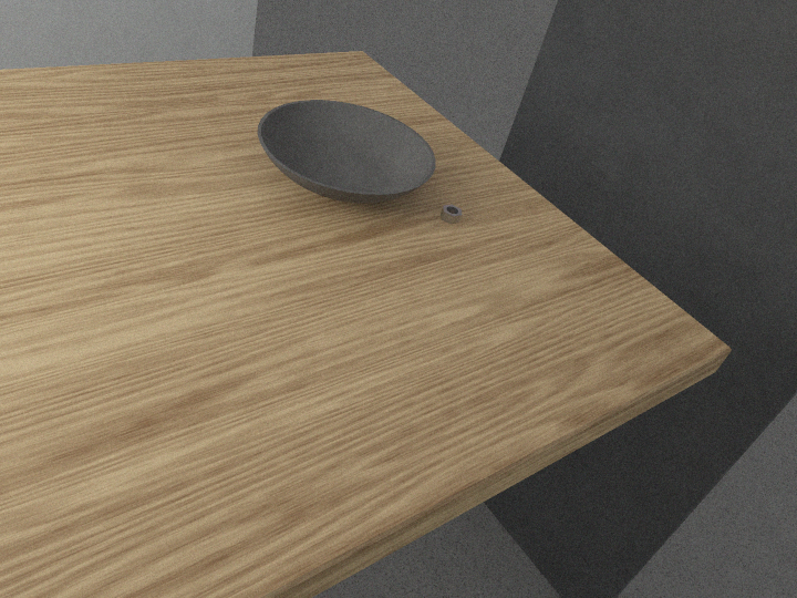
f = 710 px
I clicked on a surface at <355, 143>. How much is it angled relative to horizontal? 30 deg.
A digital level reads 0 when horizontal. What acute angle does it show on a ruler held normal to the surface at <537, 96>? 0 deg.
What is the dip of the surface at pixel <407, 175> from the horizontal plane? 38 deg.
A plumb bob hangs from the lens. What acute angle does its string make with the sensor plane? 39 deg.
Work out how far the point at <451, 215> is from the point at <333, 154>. 0.12 m.
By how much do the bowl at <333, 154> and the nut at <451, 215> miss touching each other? 0.03 m.
